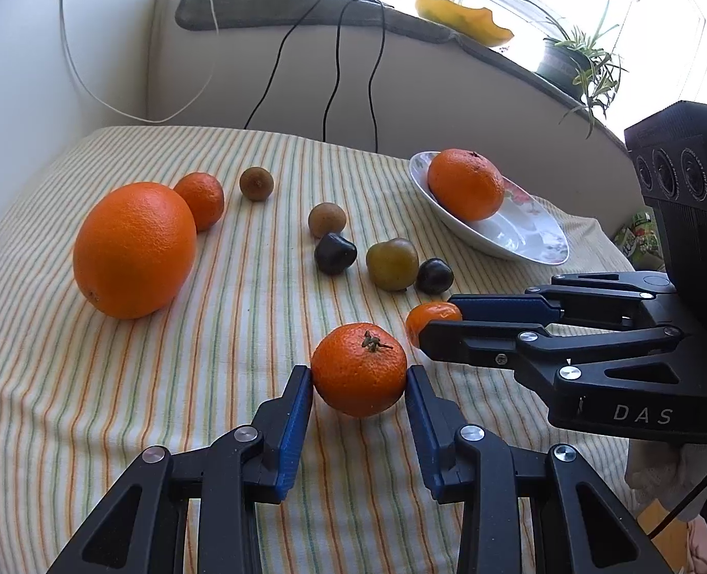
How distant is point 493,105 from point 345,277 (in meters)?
0.476

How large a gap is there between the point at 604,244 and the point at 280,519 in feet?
1.808

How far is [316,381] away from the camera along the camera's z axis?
0.367 feet

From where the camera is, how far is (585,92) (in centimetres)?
34.4

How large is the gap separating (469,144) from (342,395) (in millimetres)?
548

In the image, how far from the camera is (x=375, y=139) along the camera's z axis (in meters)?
0.499

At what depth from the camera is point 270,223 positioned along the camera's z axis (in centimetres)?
21.2

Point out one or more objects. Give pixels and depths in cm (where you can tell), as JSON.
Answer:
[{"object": "potted plant", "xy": [578, 62]}, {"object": "stemmed mandarin", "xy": [359, 369], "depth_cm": 10.5}]

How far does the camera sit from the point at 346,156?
0.319 meters

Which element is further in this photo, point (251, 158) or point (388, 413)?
point (251, 158)

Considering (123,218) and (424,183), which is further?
(424,183)

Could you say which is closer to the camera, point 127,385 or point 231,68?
point 127,385

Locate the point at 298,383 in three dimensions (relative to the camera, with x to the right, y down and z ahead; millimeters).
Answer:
(-19, 33, 104)

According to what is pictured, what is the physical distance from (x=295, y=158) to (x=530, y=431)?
11.54 inches

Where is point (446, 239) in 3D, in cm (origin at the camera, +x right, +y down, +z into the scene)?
(8.0, -4.1, 26.0)

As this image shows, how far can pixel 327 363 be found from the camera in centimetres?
10.9

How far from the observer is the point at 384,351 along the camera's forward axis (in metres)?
0.110

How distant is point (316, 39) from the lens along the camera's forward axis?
0.349 metres
